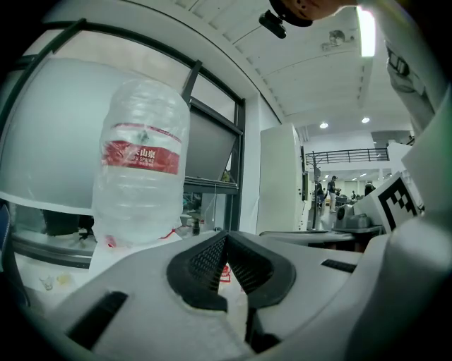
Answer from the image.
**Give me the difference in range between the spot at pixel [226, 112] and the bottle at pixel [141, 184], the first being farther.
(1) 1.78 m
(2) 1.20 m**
2

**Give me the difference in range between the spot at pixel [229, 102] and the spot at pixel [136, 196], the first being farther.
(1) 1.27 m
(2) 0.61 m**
1

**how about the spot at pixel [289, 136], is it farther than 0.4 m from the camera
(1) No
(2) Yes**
2

